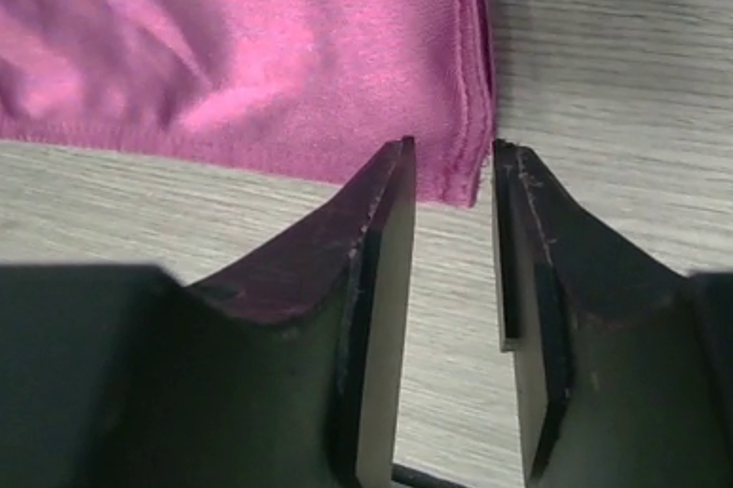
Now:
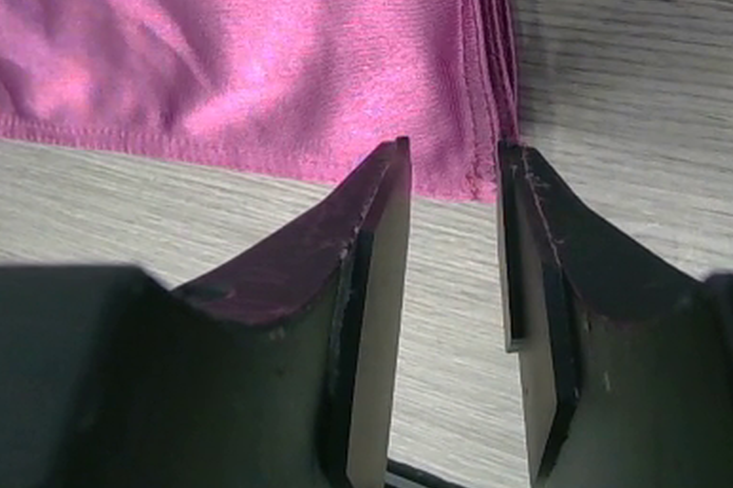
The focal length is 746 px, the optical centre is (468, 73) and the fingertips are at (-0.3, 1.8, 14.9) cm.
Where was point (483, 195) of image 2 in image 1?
[469, 197]
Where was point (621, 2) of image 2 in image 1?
[598, 19]
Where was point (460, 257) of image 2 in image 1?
[451, 258]
